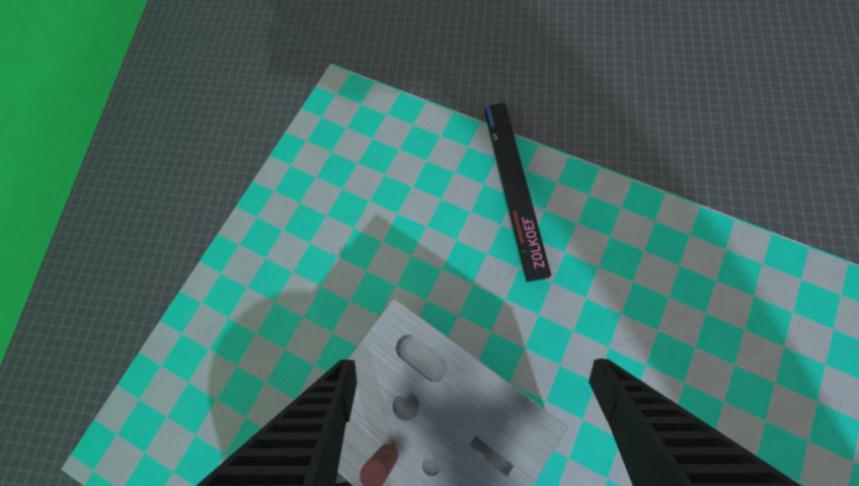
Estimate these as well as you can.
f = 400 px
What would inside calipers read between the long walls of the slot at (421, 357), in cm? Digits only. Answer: 1.7
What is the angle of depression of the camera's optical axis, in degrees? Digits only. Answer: 72
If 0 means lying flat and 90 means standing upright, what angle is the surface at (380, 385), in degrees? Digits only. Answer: 0
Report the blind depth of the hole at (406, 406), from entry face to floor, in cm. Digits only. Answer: 1.0
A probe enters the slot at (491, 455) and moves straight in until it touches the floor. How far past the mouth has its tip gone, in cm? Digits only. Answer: 0.8
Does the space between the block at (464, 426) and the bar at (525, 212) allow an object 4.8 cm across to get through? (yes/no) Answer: Yes
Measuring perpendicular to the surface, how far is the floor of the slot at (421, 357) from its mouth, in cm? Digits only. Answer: 1.8
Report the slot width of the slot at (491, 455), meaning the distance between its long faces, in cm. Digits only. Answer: 0.7
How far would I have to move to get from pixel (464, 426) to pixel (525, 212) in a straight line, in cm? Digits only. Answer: 18.0
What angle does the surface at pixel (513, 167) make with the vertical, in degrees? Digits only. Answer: 90
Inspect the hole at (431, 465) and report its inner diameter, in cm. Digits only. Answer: 1.1
